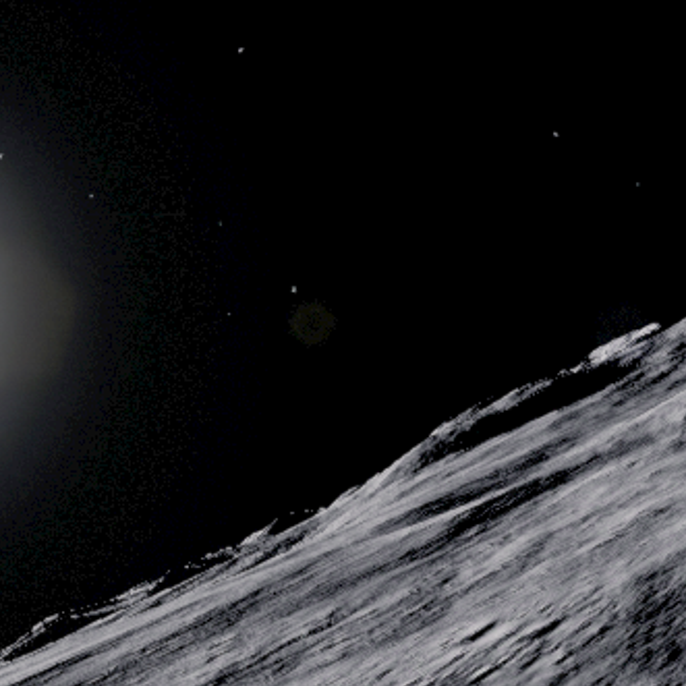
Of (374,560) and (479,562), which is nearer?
(479,562)

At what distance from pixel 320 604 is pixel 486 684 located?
24.2 m

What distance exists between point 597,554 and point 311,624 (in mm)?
17158

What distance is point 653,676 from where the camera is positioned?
39.3ft

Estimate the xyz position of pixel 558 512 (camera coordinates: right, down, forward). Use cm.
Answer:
(1117, 871, 3257)

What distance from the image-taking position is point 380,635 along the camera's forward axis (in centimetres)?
2587

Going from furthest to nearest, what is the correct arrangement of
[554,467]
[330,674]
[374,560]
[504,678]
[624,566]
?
1. [554,467]
2. [374,560]
3. [330,674]
4. [624,566]
5. [504,678]

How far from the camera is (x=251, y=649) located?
34827 mm

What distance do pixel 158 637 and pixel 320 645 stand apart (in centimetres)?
2793

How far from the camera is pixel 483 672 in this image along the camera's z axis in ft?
54.7

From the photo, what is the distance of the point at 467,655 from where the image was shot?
18.6m

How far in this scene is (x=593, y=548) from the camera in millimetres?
23069

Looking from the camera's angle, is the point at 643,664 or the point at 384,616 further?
the point at 384,616

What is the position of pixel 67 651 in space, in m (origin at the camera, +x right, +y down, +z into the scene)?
(-26.25, 30.62, 71.58)

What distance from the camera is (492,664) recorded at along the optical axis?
17.0m

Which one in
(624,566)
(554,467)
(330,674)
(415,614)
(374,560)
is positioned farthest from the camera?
(554,467)

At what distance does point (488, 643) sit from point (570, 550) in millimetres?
7174

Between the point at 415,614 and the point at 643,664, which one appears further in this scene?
the point at 415,614

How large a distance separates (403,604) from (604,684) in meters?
17.4

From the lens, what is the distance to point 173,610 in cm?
6992

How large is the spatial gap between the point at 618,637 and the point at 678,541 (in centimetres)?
607

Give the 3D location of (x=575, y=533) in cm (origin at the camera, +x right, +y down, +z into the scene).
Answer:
(980, 798, 2650)

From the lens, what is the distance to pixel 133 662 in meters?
47.0
